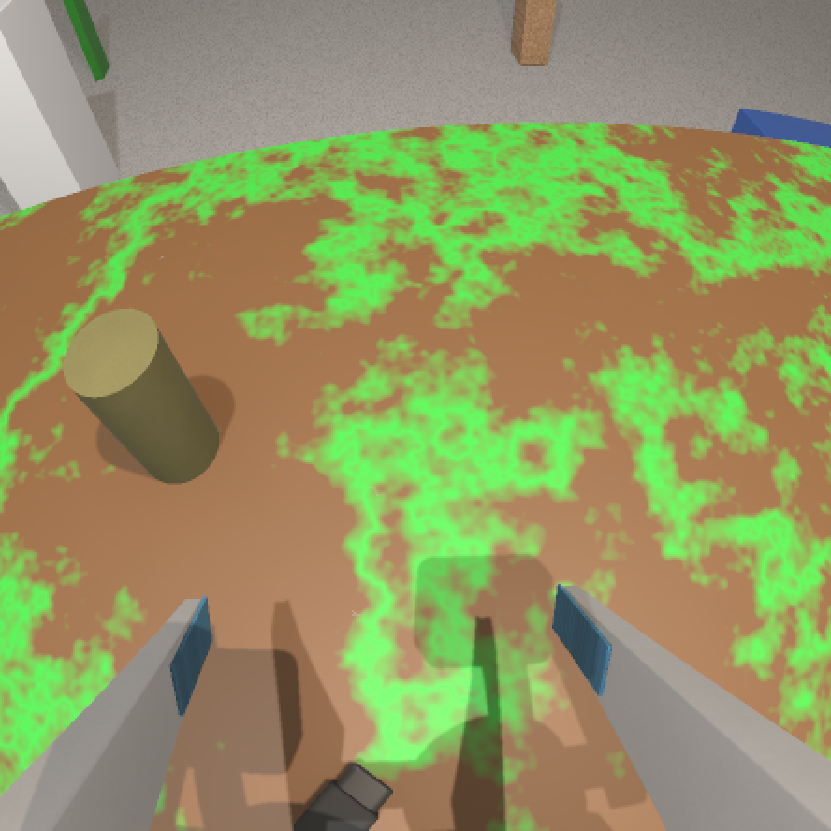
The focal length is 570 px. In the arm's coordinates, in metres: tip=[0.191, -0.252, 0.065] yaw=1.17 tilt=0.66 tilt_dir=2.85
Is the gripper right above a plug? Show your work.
Plug: at (339, 816)
Spot straight below the gripper: (390, 644)
Offset right in the picture ≈ -0.019 m
Offset up in the picture ≈ -0.060 m
Picture right, in the arm's axes = (cos(yaw), sin(yaw)) = (cos(1.17), sin(1.17)) = (0.390, 0.921)
Picture up, in the arm's axes = (-sin(yaw), cos(yaw)) = (-0.921, 0.390)
Move = offset right · picture right + offset up · picture up = -0.019 · (0.390, 0.921) + (-0.060) · (-0.921, 0.390) = (0.048, -0.041) m
Target = tip + move = (0.191, -0.252) + (0.048, -0.041) = (0.239, -0.293) m
Distance to move = √(0.048² + (-0.041)²) = 0.063 m
Lined up (within 0.02 m)? 0.063 ≥ 0.02, so no
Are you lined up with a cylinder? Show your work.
Cylinder: at (141, 395)
Spot straight below the gripper: (390, 644)
Offset right in the picture ≈ -0.076 m
Offset up in the picture ≈ 0.073 m
Picture right, in the arm's axes = (cos(yaw), sin(yaw)) = (cos(1.17), sin(1.17)) = (0.390, 0.921)
Picture up, in the arm's axes = (-sin(yaw), cos(yaw)) = (-0.921, 0.390)
Move = offset right · picture right + offset up · picture up = -0.076 · (0.390, 0.921) + 0.073 · (-0.921, 0.390) = (-0.097, -0.042) m
Target = tip + move = (0.191, -0.252) + (-0.097, -0.042) = (0.094, -0.294) m
Distance to move = √((-0.097)² + (-0.042)²) = 0.106 m
Lined up (within 0.02 m)? 0.106 ≥ 0.02, so no
